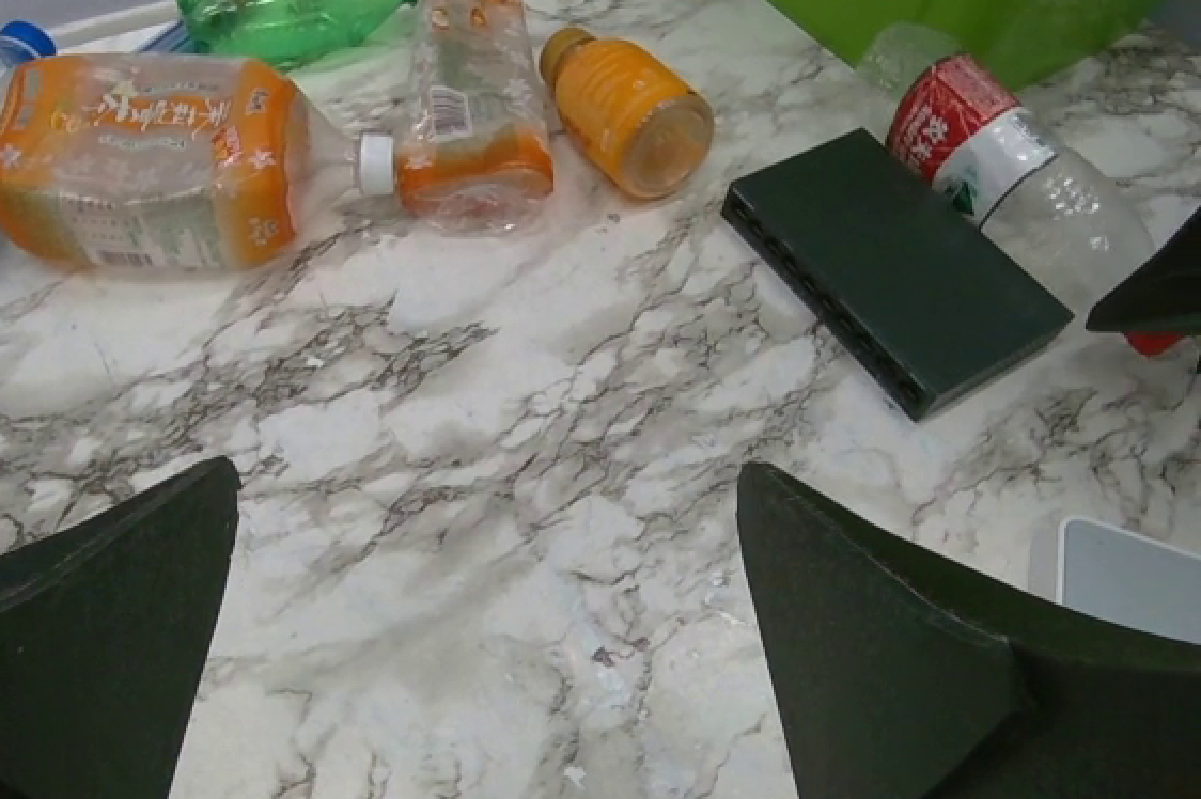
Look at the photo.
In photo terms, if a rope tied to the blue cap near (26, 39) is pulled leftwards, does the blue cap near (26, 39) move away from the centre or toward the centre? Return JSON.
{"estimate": "away from the centre"}
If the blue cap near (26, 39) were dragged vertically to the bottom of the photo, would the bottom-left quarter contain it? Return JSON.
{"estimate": "yes"}
